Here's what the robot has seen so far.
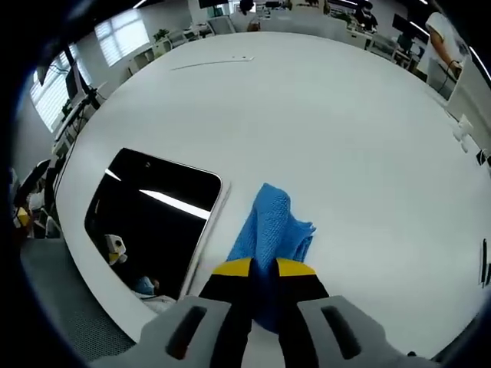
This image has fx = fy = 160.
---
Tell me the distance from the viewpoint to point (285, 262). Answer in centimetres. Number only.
9.5

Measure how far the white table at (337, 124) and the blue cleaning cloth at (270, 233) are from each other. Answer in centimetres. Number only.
18.5

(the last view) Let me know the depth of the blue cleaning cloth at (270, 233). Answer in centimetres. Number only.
10.0

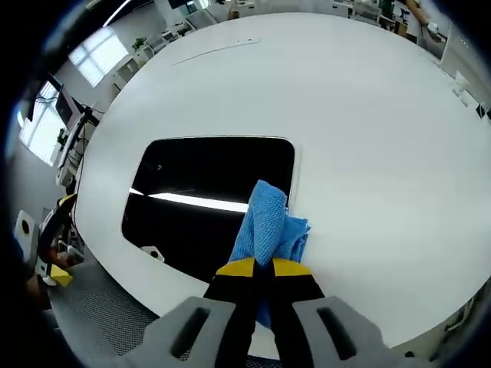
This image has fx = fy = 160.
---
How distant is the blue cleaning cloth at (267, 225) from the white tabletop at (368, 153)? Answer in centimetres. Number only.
14.0

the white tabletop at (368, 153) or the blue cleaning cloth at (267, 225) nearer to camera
blue cleaning cloth

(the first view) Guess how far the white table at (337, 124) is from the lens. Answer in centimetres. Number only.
19.3

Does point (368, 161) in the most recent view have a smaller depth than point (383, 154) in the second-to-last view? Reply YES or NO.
YES

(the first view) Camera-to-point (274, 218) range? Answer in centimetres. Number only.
10.2

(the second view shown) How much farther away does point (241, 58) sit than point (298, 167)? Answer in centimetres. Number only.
12.1

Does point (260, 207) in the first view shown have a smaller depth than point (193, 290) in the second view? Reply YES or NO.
YES

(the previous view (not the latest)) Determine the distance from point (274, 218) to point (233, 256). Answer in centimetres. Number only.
4.4

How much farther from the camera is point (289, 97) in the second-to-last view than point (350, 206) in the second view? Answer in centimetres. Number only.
10.0

